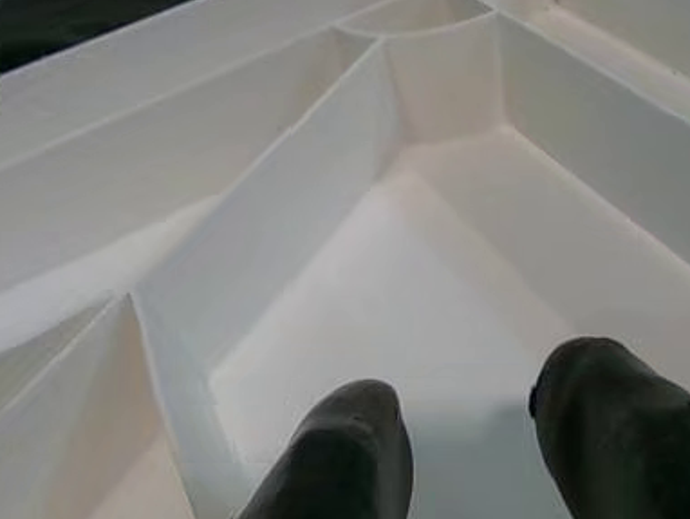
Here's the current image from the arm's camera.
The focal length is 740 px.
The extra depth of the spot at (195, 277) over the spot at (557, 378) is 6.5cm.
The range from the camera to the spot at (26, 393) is 13.4cm.
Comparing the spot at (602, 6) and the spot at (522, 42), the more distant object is the spot at (602, 6).
